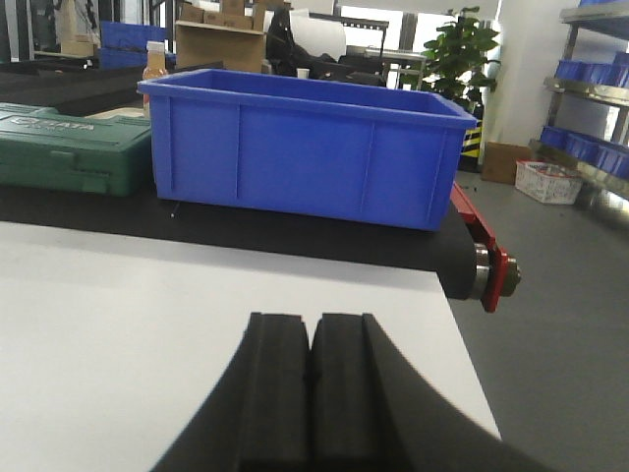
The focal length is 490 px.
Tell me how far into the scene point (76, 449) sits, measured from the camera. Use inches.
about 14.2 inches
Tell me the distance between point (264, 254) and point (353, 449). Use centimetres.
about 63.0 centimetres
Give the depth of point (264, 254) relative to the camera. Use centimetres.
about 70.2 centimetres
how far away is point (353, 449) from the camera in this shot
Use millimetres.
about 77 millimetres
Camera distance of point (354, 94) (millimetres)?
about 983 millimetres
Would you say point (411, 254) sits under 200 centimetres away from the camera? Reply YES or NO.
YES
